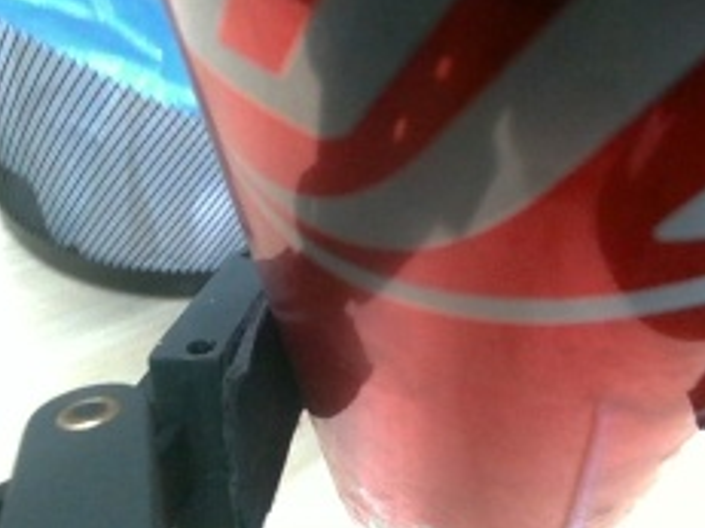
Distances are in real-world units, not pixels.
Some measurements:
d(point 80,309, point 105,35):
145 millimeters.
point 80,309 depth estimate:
280 millimeters.
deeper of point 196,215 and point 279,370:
Point 196,215.
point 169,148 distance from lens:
239 millimeters.
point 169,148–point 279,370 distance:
170 millimeters.
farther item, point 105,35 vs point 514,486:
Point 105,35.
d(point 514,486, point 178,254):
220 millimeters.
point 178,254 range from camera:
273 millimeters.
